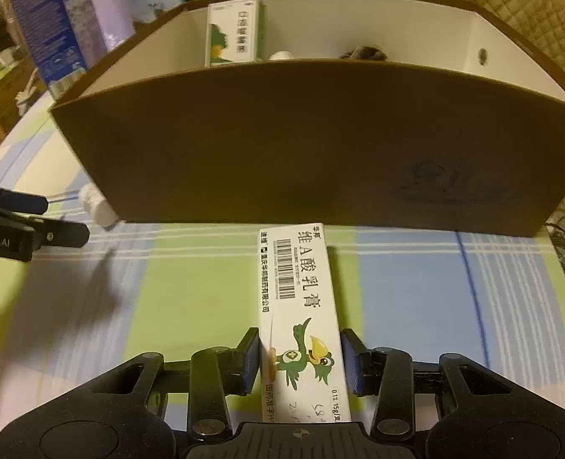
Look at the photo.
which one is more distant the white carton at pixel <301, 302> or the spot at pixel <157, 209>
the spot at pixel <157, 209>
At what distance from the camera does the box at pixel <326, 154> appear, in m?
0.165 meters
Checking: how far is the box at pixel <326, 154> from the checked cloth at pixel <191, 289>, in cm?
11.9 centimeters
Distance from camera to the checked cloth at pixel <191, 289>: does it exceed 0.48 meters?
no
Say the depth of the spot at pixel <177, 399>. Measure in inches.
5.8 inches
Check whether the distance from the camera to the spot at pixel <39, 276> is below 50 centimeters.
yes
